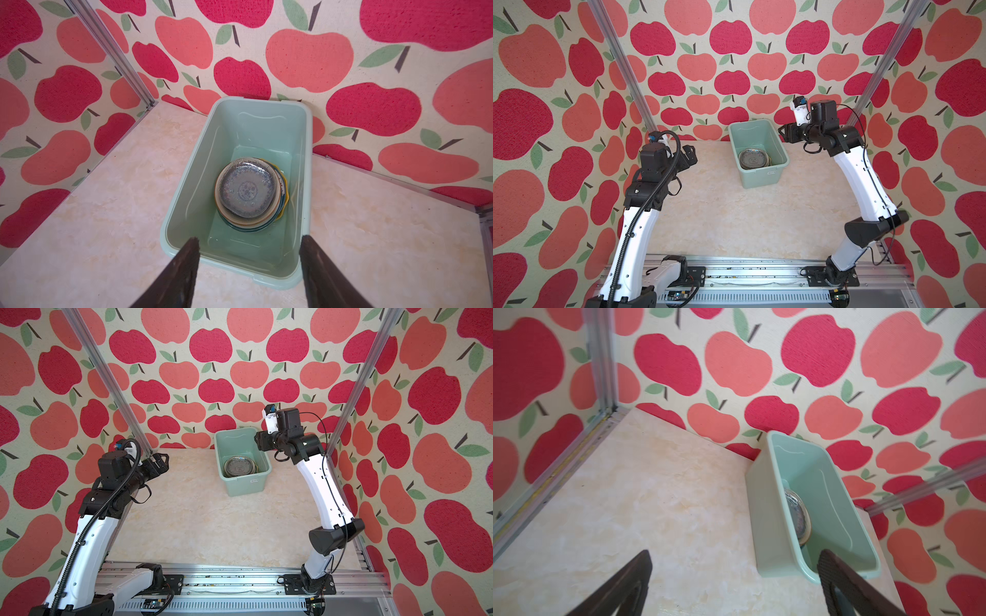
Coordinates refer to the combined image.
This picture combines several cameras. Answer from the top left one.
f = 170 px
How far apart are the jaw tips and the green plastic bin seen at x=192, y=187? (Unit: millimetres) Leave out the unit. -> 311
